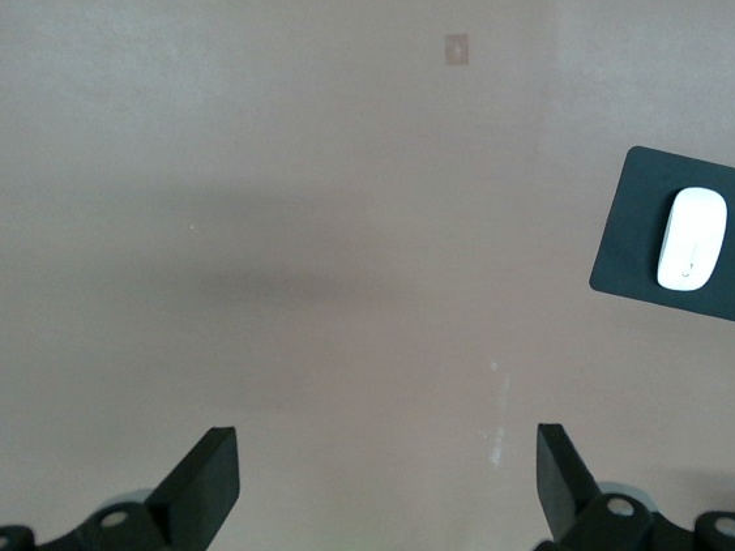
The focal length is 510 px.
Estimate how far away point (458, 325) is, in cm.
57.7
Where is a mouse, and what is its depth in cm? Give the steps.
Position in the image: (692, 240)
Edges: (680, 290), (705, 188)
Span in pixels = √((705 - 680)² + (290 - 188)²) = 105 px
Physical span ≈ 11.2 cm
Depth = focal length × physical span / span in pixels = 510 × 11.2 / 105 = 54.4 cm
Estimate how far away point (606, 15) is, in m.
0.50
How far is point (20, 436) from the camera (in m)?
0.63
